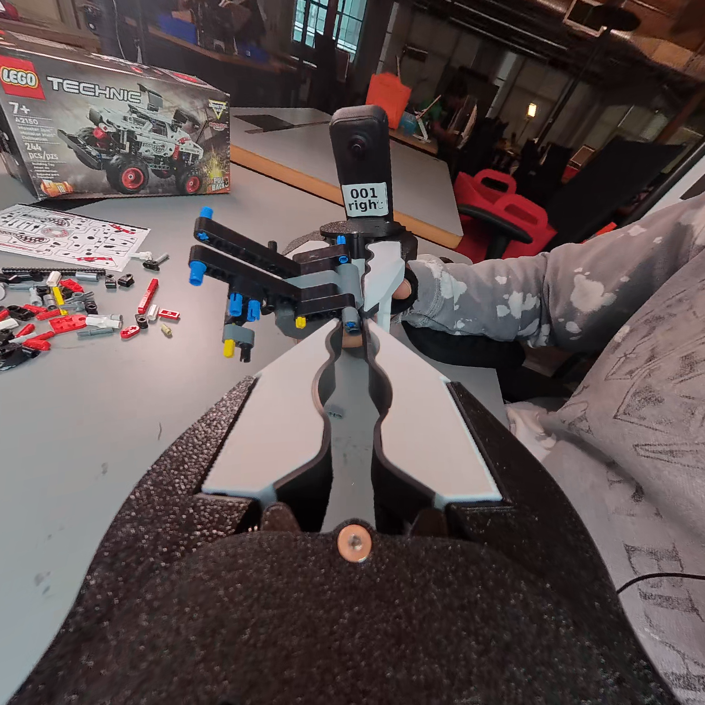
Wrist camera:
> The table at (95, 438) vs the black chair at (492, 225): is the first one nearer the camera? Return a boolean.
true
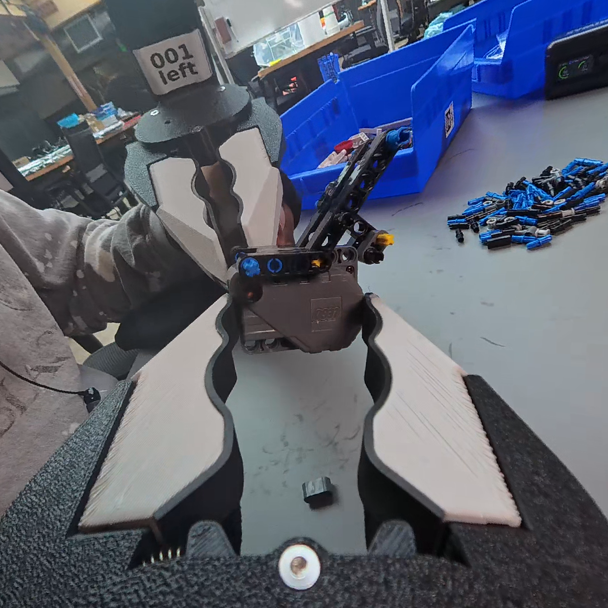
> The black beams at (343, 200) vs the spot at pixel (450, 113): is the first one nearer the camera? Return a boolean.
true
